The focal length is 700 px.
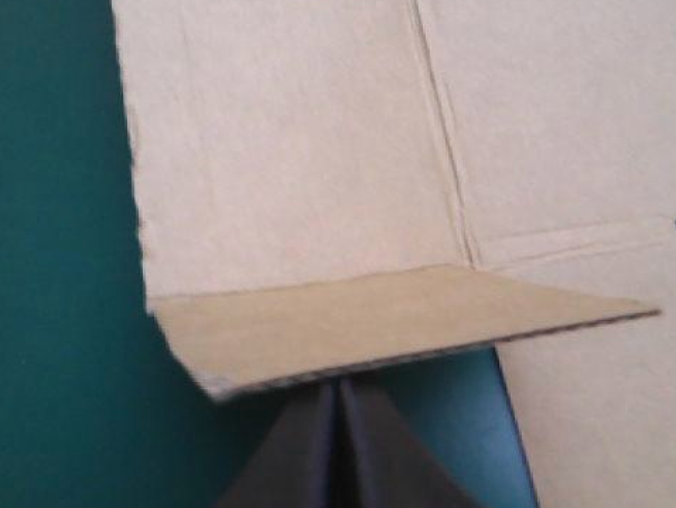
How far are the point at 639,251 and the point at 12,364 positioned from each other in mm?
200

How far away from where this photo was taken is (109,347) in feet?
0.75

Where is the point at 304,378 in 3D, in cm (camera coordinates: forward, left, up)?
(10.6, 0.5, -1.9)

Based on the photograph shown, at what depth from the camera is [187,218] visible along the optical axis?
0.673ft

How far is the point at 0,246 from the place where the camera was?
0.789 feet

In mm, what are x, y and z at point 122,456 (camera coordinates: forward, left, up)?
(219, 67, -63)

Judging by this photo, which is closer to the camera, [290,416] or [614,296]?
[290,416]

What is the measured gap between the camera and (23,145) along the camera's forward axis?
0.816ft

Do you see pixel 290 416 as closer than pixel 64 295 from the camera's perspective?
Yes

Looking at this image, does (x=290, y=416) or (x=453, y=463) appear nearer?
(x=290, y=416)

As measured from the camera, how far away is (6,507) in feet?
0.72

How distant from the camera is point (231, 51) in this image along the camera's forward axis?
0.732ft

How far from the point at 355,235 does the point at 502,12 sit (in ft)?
0.32

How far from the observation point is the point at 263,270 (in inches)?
7.88

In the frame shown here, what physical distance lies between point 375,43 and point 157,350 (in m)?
0.12

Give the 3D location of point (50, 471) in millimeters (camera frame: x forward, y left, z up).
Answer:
(220, 90, -68)

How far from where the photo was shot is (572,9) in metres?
0.23

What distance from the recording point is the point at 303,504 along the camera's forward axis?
0.08m

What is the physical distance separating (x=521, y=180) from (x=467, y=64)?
0.04m

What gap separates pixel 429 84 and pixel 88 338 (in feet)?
0.45

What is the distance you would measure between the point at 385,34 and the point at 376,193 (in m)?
0.06
